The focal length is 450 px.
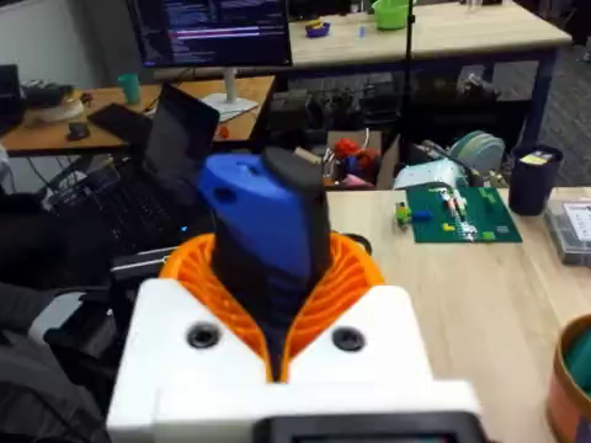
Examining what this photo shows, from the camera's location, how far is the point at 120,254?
0.80 metres

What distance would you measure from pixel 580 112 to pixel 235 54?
275.6 centimetres

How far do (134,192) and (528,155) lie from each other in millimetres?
740

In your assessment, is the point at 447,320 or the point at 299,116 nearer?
the point at 447,320

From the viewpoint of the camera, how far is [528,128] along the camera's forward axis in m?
2.29

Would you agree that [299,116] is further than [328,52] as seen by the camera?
Yes

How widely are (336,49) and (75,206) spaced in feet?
5.40

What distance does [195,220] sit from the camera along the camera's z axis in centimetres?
83.6

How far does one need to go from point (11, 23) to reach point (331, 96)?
6.467 feet

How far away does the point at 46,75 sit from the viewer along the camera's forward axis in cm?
278.9

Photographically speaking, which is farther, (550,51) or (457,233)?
(550,51)

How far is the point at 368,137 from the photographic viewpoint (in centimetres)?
132.0

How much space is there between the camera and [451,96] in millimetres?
2507

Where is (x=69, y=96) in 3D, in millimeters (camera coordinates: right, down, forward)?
(-890, -494, 1705)

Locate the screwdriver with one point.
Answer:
[262,222]

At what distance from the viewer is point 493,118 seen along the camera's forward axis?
2172mm

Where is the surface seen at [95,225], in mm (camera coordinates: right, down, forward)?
(-407, 9, 888)

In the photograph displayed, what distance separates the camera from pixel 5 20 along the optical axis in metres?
2.46
